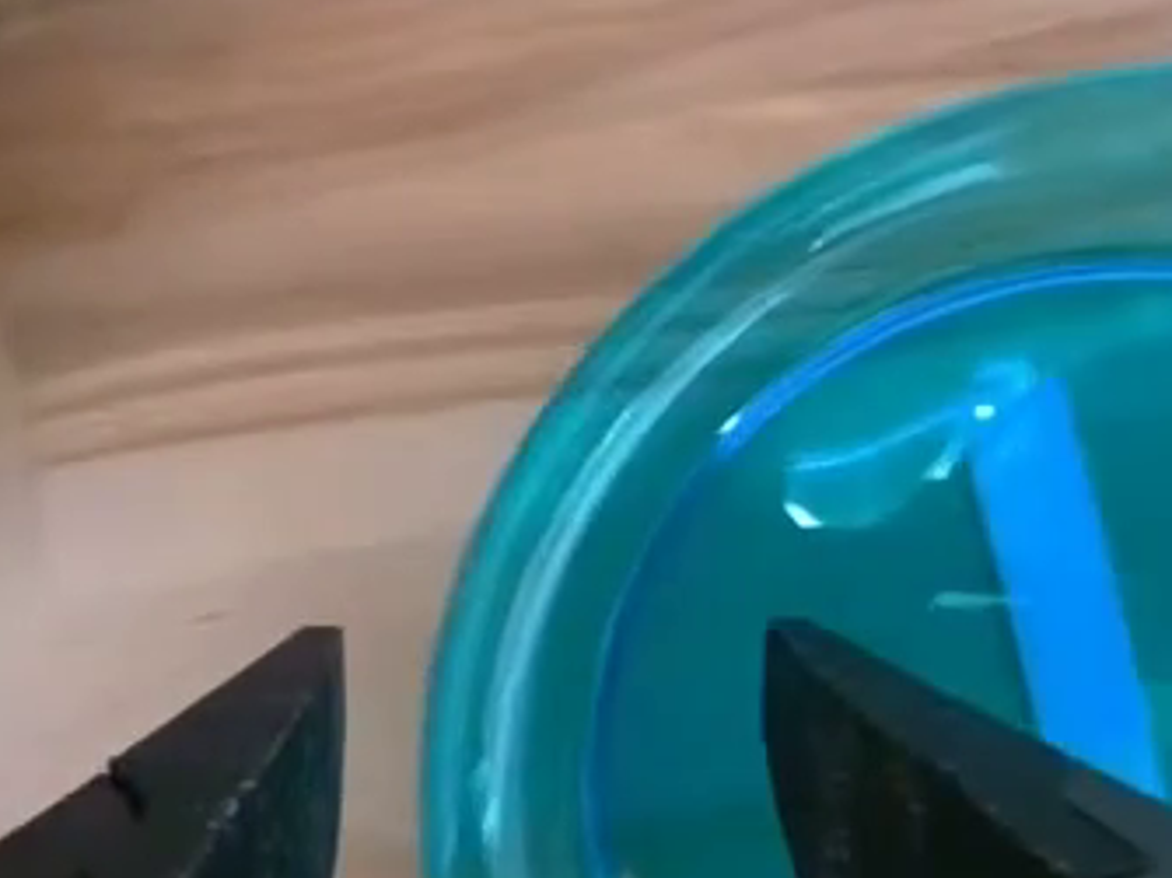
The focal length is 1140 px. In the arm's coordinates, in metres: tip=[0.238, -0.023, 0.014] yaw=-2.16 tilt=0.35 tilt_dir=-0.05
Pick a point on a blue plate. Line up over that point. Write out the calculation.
Blue plate: at (991, 547)
Spot straight below the gripper: (587, 615)
Error right in the picture ≈ 0.046 m
Error up in the picture ≈ 0.009 m
Picture right, in the arm's axes = (cos(yaw), sin(yaw)) = (cos(-2.16), sin(-2.16)) = (-0.556, -0.831)
Picture up, in the arm's axes = (-sin(yaw), cos(yaw)) = (0.831, -0.556)
Move = error right · picture right + error up · picture up = 0.046 · (-0.556, -0.831) + 0.009 · (0.831, -0.556) = (-0.018, -0.043) m
Goal = tip + move = (0.238, -0.023) + (-0.018, -0.043) = (0.220, -0.066) m
Distance to move = √((-0.018)² + (-0.043)²) = 0.047 m
Already lined up (within 0.02 m)? 0.047 ≥ 0.02, so no
